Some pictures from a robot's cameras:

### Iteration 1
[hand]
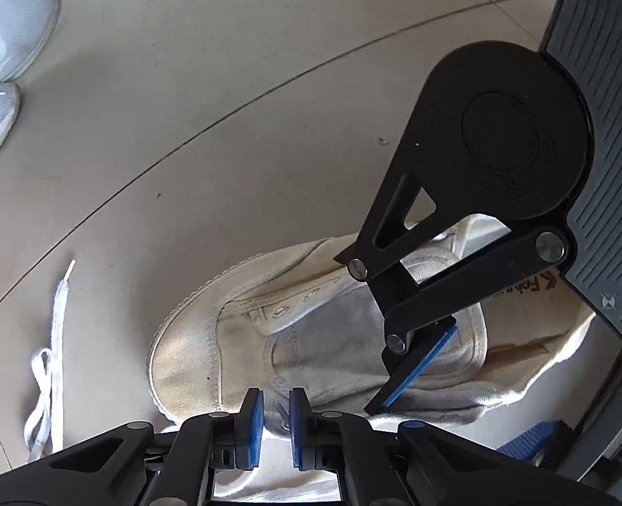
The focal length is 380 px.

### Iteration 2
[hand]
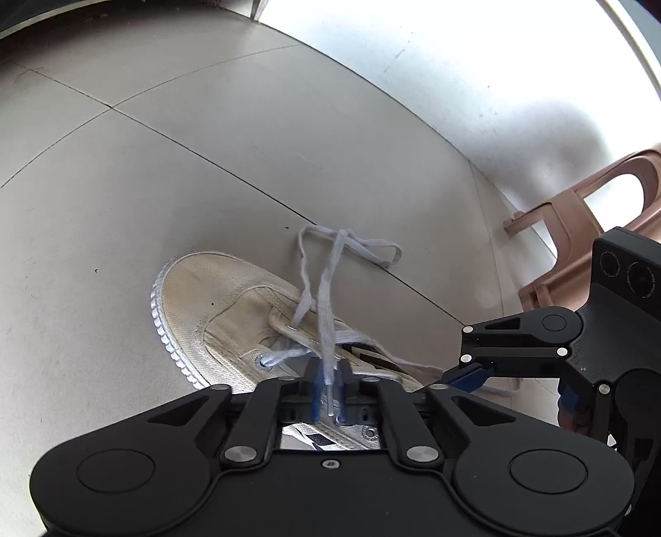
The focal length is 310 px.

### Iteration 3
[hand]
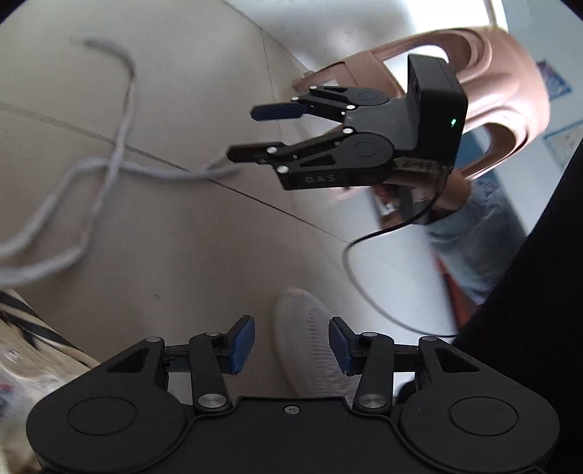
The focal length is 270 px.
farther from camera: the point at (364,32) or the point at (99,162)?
the point at (364,32)

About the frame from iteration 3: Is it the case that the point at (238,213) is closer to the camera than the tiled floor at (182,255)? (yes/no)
no

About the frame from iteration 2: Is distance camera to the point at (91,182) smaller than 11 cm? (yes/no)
no

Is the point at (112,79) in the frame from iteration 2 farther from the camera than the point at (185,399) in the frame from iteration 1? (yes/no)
yes

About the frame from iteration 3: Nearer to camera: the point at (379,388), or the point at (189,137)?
the point at (379,388)

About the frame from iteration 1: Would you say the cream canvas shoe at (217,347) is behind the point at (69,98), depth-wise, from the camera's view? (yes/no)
no

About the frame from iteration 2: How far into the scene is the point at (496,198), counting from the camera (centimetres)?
80.9 cm

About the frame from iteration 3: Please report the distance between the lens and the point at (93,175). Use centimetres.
16.0 cm

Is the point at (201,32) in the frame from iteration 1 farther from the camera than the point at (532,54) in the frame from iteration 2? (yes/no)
no

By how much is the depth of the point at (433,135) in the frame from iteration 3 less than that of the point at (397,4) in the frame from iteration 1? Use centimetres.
12.8 cm

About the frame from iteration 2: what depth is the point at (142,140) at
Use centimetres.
25.0 cm

